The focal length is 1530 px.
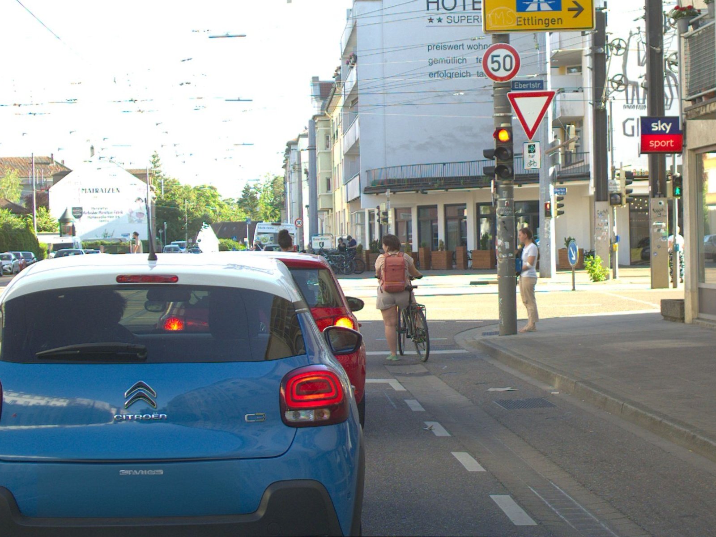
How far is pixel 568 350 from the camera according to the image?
1912cm

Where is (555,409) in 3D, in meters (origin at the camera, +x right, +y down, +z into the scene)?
(1.82, 1.29, 14.12)

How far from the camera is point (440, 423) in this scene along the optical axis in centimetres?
1325

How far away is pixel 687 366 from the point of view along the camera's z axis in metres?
16.3

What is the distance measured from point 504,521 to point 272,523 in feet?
11.1

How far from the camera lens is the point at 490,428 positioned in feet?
43.0

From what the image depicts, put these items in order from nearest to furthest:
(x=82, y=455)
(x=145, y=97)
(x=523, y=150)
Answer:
(x=82, y=455) → (x=145, y=97) → (x=523, y=150)

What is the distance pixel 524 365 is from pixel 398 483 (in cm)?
908

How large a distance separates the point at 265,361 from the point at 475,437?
276 inches

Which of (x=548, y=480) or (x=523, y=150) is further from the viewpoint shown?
(x=523, y=150)

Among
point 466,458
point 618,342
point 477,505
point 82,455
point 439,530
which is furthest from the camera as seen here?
point 618,342

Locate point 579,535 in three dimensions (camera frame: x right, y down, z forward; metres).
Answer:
(1.19, 1.42, 8.22)

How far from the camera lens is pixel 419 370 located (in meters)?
19.2

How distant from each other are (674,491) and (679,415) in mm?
2988

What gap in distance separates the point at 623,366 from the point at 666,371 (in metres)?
0.85

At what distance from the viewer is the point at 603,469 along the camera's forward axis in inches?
410

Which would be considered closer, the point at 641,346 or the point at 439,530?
the point at 439,530

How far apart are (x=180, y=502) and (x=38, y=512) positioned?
19.9 inches

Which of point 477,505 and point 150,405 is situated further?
point 477,505

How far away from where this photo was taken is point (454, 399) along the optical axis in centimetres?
1569

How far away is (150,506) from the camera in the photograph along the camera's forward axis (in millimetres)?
5527

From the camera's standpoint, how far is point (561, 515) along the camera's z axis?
28.9 feet

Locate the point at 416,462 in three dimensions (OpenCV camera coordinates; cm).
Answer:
(41, 136, 1084)
